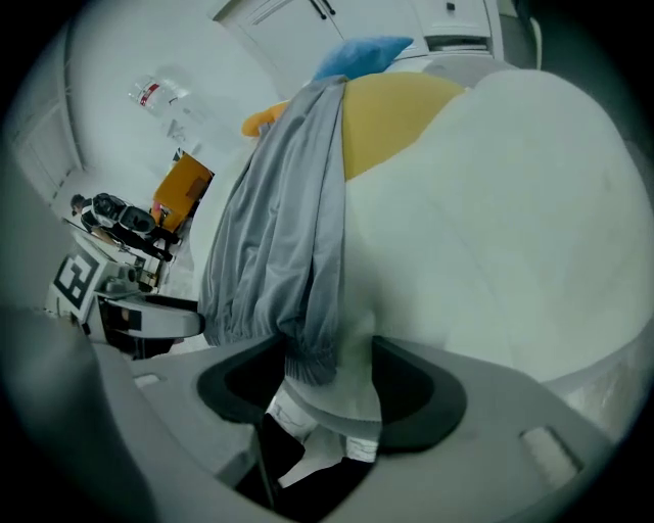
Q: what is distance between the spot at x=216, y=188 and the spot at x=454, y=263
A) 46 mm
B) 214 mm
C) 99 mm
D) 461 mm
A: D
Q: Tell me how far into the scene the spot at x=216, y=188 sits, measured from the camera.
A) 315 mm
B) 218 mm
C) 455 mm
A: A
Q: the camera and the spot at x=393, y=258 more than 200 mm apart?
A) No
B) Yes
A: A
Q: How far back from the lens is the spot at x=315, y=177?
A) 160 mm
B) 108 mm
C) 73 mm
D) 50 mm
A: B
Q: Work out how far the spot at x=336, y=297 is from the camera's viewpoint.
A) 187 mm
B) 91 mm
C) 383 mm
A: B
